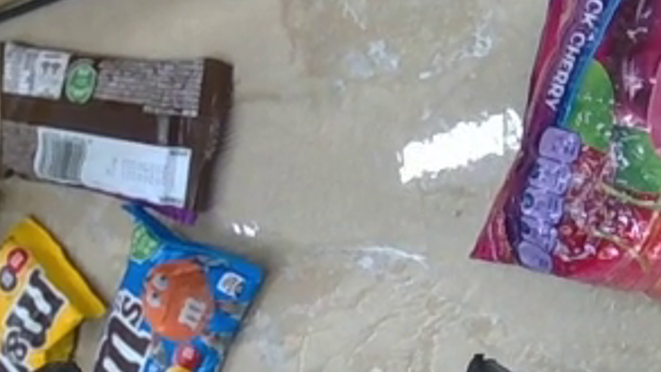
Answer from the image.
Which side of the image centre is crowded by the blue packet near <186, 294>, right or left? Left.
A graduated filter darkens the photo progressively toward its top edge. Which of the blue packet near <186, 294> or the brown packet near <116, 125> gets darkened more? The brown packet.
